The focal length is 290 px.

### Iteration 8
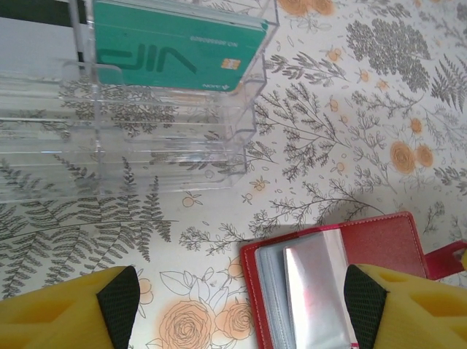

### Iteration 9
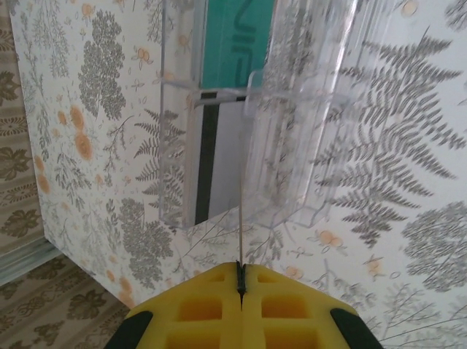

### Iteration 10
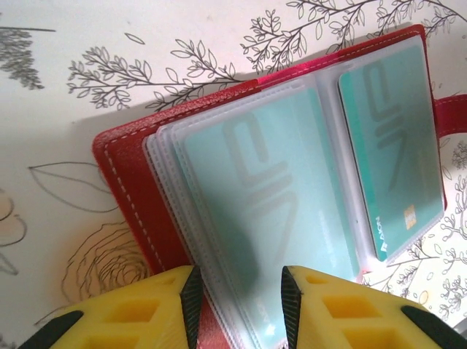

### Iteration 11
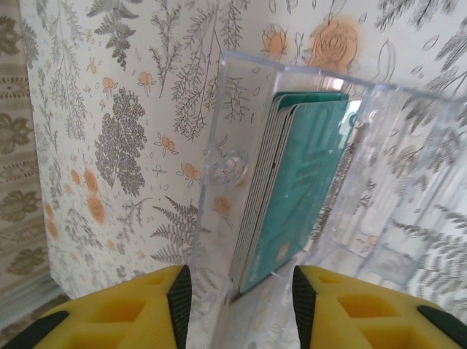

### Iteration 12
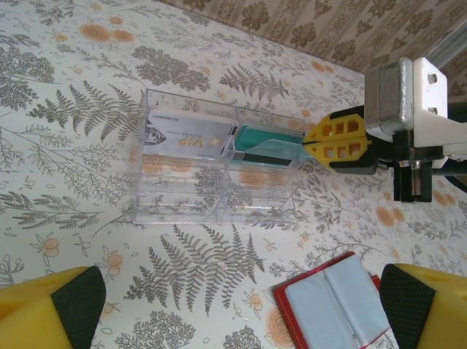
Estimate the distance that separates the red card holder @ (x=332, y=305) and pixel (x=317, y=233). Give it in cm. 9.9 cm.
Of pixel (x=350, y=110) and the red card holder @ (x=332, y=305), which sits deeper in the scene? The red card holder @ (x=332, y=305).
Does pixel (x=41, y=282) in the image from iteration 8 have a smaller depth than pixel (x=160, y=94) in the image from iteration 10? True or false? False.
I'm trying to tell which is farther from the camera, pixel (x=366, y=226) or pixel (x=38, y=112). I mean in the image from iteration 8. Pixel (x=366, y=226).
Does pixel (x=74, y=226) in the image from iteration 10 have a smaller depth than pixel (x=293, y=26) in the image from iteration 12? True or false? True.
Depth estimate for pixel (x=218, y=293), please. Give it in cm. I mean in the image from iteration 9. 7.2 cm.
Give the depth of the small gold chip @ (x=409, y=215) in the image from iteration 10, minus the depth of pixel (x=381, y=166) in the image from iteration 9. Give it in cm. -7.5 cm.
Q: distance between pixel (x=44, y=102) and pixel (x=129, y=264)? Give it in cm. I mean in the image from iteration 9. 28.3 cm.
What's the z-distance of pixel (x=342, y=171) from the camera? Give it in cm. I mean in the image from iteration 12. 25.4 cm.
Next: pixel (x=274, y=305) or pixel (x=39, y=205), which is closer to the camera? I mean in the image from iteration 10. Pixel (x=39, y=205).
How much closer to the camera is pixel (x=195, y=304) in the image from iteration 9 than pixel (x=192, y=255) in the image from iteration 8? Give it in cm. 14.0 cm.
